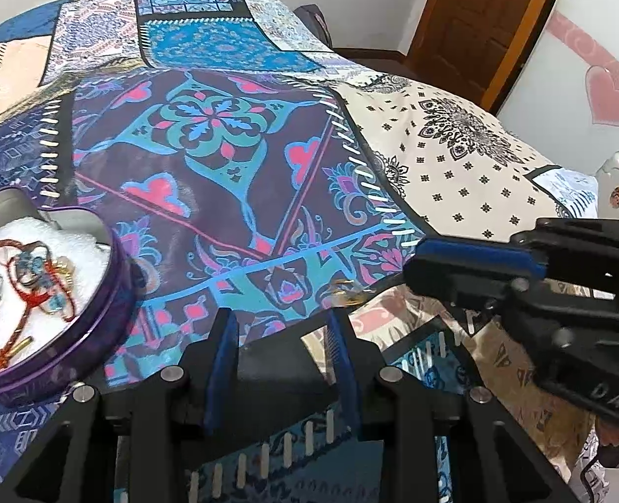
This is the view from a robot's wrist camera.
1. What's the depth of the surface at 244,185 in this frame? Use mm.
167 millimetres
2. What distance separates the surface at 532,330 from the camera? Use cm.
7.2 centimetres
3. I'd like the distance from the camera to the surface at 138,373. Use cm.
10.3 centimetres
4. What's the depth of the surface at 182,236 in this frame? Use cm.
14.6 centimetres
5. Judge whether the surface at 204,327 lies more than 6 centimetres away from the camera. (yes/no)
yes
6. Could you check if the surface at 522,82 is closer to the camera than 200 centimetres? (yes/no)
yes
